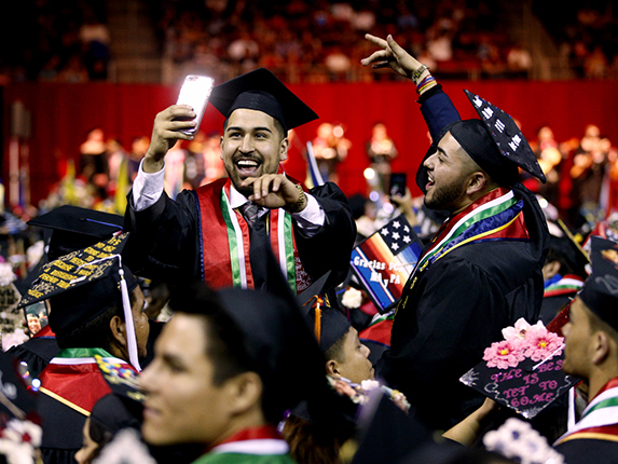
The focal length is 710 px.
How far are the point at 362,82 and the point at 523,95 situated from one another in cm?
349

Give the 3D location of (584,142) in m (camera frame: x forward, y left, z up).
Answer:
(15.07, -5.88, 1.90)

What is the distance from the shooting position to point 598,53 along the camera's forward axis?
55.4ft

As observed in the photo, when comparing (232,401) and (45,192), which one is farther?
(45,192)

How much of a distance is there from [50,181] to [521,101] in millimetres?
10443

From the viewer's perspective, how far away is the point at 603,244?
1866 millimetres

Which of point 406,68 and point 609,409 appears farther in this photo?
point 406,68

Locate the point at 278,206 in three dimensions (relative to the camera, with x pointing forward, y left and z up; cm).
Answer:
(236, 10, 8)

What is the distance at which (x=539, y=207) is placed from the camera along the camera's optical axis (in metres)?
2.95

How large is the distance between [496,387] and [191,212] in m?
1.31

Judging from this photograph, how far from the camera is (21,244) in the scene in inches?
275

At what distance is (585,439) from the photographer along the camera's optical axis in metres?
1.66

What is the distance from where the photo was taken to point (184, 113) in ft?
7.78

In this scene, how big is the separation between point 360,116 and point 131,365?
13741 mm

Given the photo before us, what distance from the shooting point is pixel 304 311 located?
89.2 inches

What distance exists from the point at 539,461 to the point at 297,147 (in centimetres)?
1367

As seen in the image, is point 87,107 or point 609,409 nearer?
point 609,409

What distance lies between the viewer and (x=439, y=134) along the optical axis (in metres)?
3.18

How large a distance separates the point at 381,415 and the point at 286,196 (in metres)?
1.19

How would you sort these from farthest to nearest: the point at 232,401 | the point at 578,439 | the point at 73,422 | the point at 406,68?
the point at 406,68
the point at 73,422
the point at 578,439
the point at 232,401

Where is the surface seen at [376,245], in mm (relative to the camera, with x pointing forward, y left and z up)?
(3457, -331, -66)

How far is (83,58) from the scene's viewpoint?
16481mm

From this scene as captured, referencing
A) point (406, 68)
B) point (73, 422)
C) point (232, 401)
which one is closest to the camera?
point (232, 401)
